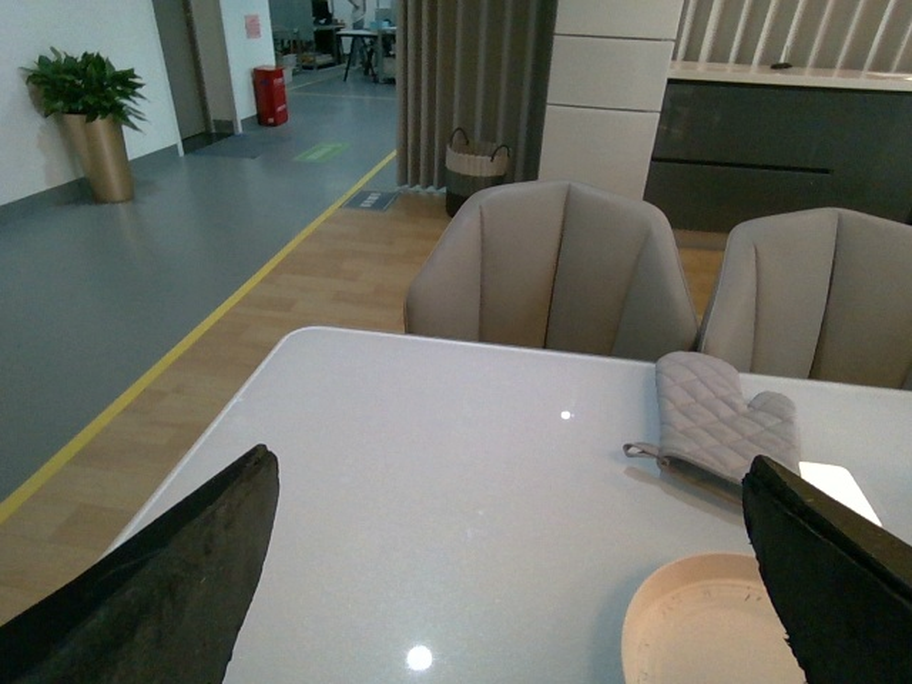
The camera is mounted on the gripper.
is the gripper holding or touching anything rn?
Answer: Nothing, as far as I can see
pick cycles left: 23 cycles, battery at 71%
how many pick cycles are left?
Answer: There are 23 pick cycles left.
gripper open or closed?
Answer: Open
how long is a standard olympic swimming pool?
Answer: An Olympic swimming pool is 50 metres long.
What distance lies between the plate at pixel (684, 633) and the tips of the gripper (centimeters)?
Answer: 41.5
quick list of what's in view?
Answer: Table, two chairs, oven mitt, round dish, basket, potted plant, red bin, cabinets, gripper fingers
